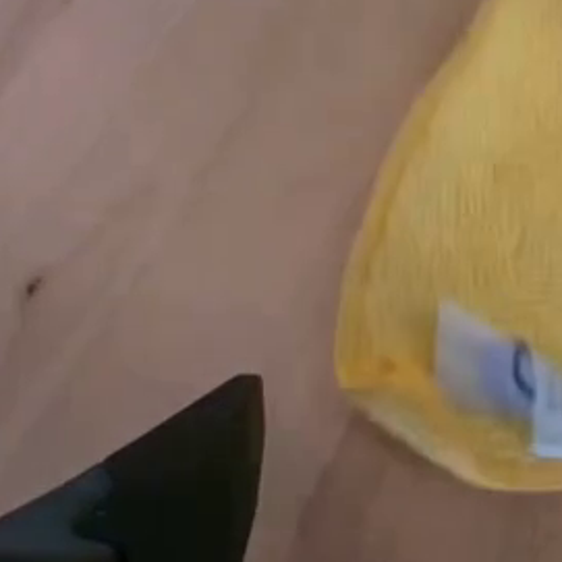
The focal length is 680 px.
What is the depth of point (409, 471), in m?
0.118
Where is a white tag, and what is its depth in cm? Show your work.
Position in the image: (498, 380)
Endpoints: (488, 412), (532, 349)
Size in pixels = √((532 − 488)² + (412 − 349)²) = 77 px
Physical size ≈ 1.4 cm
Depth = focal length × physical size ÷ size in pixels = 680 × 1.4 ÷ 77 = 12.4 cm
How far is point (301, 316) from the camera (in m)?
0.126
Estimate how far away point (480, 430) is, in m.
0.121
